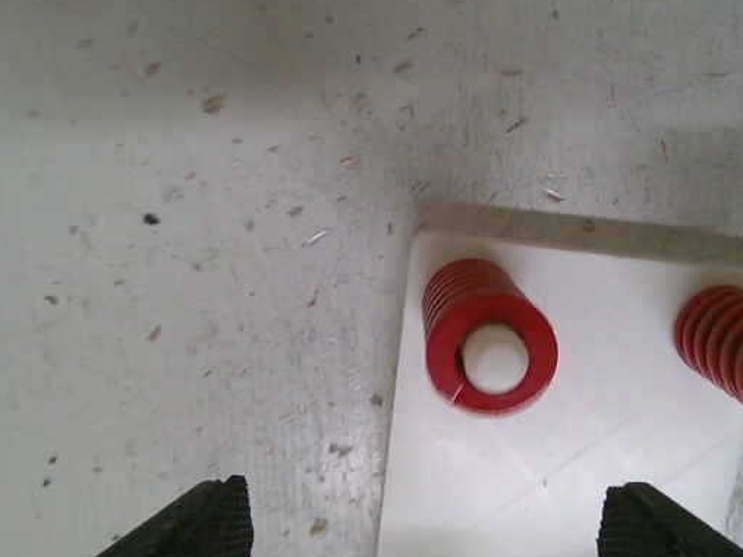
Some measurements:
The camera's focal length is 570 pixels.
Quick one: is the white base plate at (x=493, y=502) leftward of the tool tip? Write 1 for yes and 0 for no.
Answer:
0
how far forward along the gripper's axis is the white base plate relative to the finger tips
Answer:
3.1 in from the fingertips.
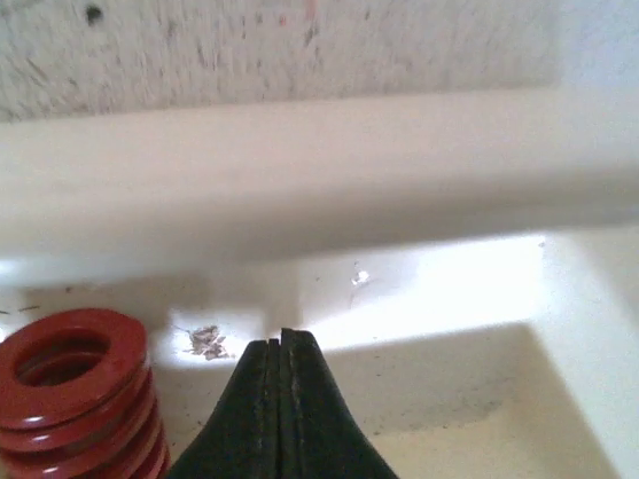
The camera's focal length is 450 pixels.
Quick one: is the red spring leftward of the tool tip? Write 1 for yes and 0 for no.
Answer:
1
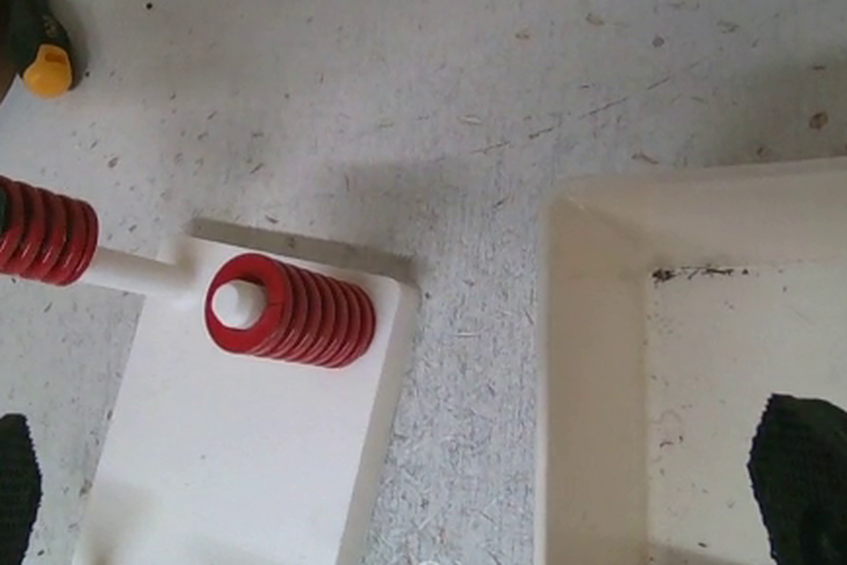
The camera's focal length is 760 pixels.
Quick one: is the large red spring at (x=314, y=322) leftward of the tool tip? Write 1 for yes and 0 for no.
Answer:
1
